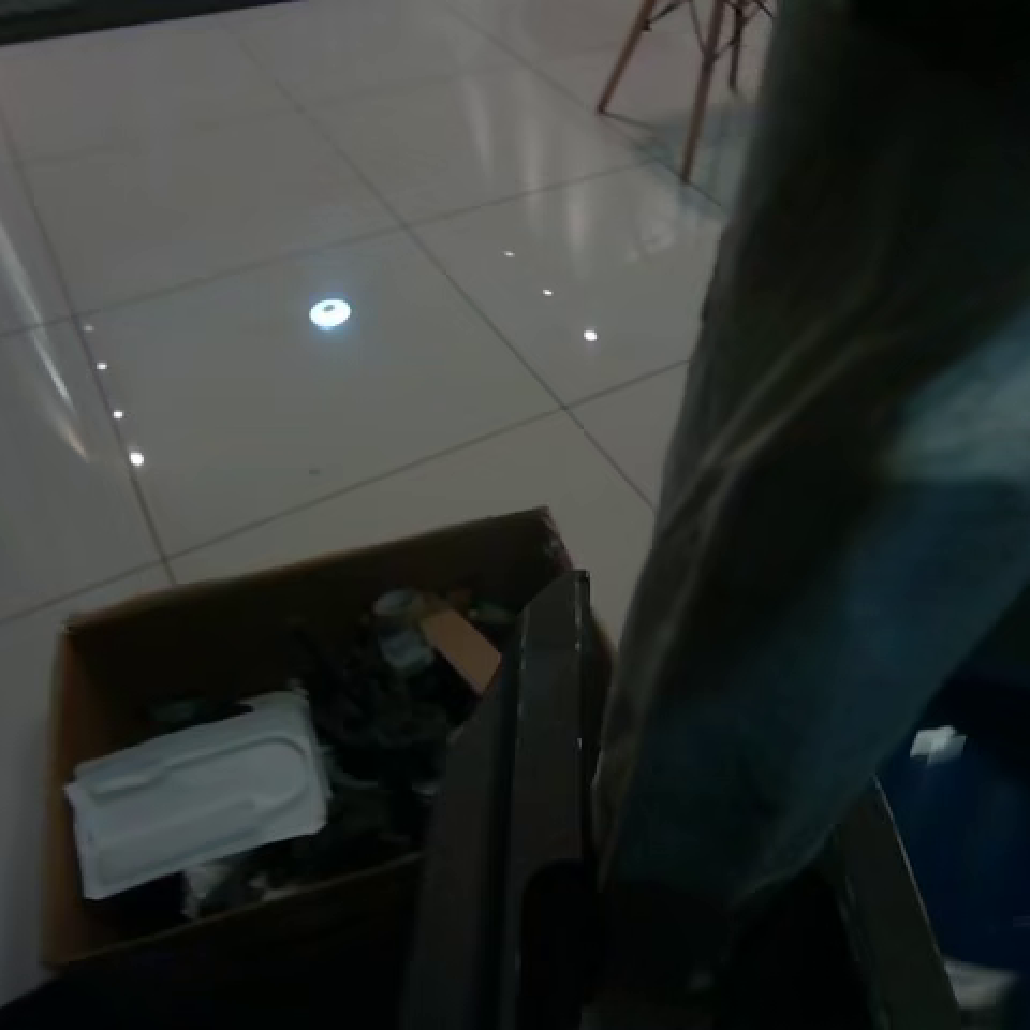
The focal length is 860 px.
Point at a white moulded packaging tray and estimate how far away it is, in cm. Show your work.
Location: (200, 786)
Edge pixels: (174, 732), (214, 859)
Apparent size = sqrt((214 - 174)^2 + (859 - 732)^2) = 133 px
Real size: about 11.0 cm
Distance = focal length * real size / apparent size = 860 * 11.0 / 133 = 71.1 cm
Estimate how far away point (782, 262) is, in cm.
6.1
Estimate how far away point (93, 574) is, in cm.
98.7
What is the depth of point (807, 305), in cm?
6.0
